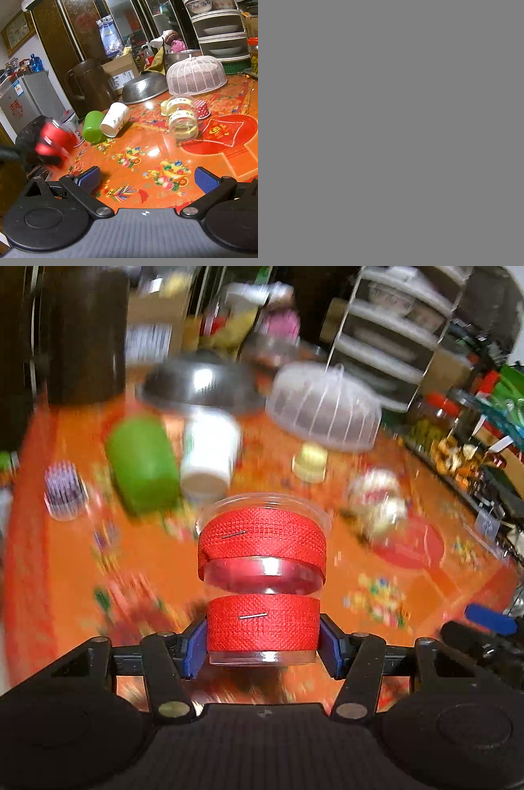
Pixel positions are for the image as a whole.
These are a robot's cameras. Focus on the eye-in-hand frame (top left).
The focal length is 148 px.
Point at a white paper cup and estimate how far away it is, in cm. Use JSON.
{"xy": [115, 122], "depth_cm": 37.4}
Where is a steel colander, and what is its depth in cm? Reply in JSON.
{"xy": [144, 90], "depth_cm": 56.0}
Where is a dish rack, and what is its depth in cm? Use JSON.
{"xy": [221, 34], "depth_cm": 43.2}
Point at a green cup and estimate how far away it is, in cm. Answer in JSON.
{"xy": [93, 127], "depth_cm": 38.1}
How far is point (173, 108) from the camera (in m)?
0.268
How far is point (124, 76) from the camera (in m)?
0.736
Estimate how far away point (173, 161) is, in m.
0.249
